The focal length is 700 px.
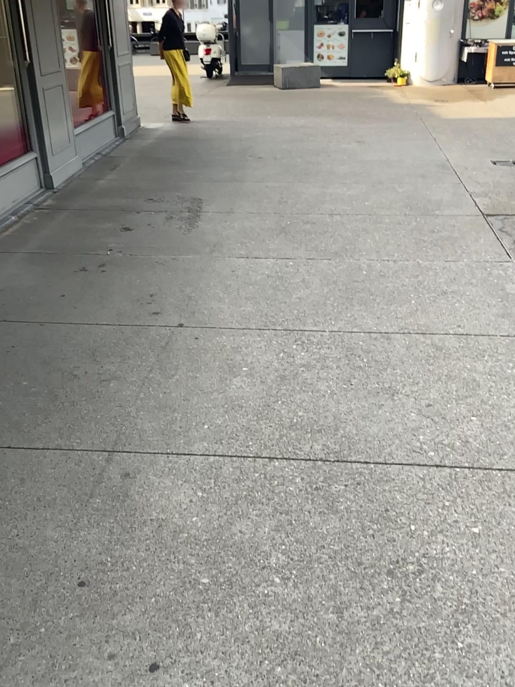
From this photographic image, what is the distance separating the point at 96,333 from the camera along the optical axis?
3.51m

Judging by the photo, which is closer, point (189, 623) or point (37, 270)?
point (189, 623)

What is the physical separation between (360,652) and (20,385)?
75.5 inches

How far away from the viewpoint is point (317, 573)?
6.50 feet

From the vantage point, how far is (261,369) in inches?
123

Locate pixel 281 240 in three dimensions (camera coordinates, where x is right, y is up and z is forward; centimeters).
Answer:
(16, 70, 477)

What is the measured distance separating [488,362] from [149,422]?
1.53 m

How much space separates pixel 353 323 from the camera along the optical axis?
356cm

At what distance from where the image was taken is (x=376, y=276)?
4148mm

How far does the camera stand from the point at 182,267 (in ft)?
14.3

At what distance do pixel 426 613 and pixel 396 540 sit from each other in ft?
0.94

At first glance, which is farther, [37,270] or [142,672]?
[37,270]

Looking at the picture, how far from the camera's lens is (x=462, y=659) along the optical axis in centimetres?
170

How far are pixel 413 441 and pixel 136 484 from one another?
3.30 feet

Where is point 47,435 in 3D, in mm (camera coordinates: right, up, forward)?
(-794, -346, 2669)

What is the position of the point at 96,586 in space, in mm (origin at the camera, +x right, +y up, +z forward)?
(-444, -672, 1946)

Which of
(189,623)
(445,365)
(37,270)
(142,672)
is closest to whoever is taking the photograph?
(142,672)

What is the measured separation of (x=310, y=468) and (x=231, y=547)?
0.47 m

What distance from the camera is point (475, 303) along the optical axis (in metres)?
3.75

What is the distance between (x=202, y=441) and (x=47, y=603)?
2.82 feet

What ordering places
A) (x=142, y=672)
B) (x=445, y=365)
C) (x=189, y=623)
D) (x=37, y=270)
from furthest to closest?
1. (x=37, y=270)
2. (x=445, y=365)
3. (x=189, y=623)
4. (x=142, y=672)

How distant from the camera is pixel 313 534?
214 cm
